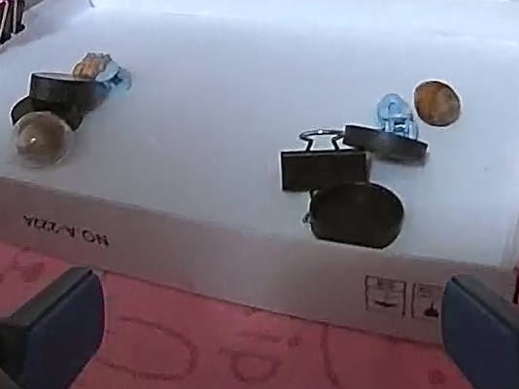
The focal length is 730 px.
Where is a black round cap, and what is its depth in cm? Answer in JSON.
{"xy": [353, 215], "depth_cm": 26.0}
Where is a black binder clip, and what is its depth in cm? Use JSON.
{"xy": [324, 165], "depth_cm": 27.9}
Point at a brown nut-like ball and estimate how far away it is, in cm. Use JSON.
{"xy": [434, 102], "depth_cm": 31.2}
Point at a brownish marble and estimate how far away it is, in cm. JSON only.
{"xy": [40, 136], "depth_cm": 31.3}
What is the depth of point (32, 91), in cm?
34.3
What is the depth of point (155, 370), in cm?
21.2
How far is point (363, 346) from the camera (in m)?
0.21
